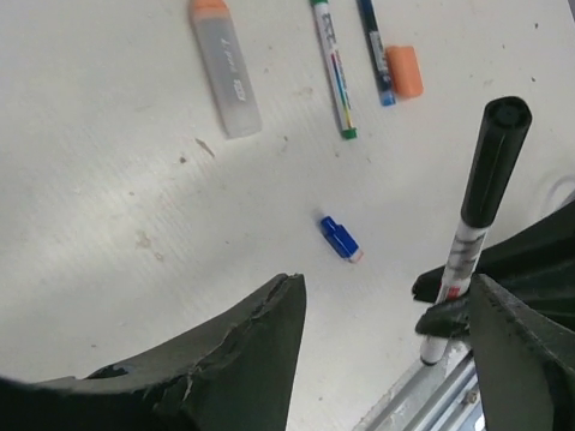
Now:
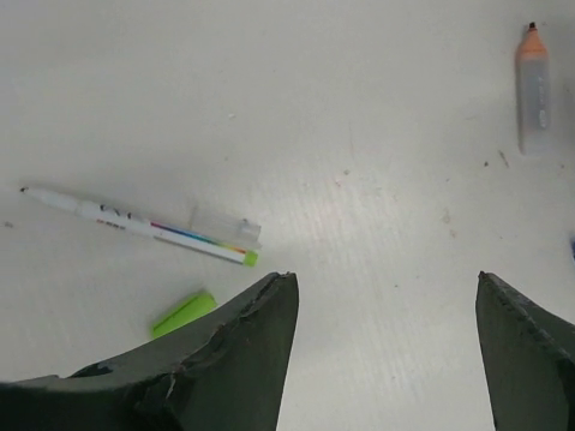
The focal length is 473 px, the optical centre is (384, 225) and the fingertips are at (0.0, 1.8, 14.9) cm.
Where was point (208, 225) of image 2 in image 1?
out of view
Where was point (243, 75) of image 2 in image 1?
out of view
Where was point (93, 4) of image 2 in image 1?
out of view
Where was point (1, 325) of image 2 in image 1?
out of view
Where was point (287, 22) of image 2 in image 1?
out of view
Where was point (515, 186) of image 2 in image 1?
[230, 177]
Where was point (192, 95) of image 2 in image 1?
out of view
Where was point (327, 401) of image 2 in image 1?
out of view
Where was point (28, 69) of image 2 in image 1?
out of view
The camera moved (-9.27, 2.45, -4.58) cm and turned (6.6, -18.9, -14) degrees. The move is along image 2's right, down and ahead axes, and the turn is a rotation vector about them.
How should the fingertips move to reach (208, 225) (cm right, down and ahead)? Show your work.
In image 1: out of view, so can't triangulate
Depth by eye ≈ 28.9 cm
Right of the camera = (x - centre x) · depth / focal length = (208 - 384) · 28.9 / 473 = -10.8 cm
Down from the camera = (y - centre y) · depth / focal length = (225 - 225) · 28.9 / 473 = 0.0 cm
From the fingertips = (right, down, depth) - fingertips = (-10.8, 0.0, 28.9) - (0.0, 1.8, 14.9) = (-10.8, -1.8, 14.0) cm
If I closed now, would that point be between the fingertips? no
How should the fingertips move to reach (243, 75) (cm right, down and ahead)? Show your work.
In image 1: out of view, so can't triangulate
Depth by eye ≈ 29.7 cm
Right of the camera ≈ -9.0 cm
Down from the camera ≈ -9.5 cm
From the fingertips = (right, down, depth) - fingertips = (-9.0, -9.5, 29.7) - (0.0, 1.8, 14.9) = (-9.0, -11.3, 14.8) cm
If I closed now, would that point be between the fingertips? no
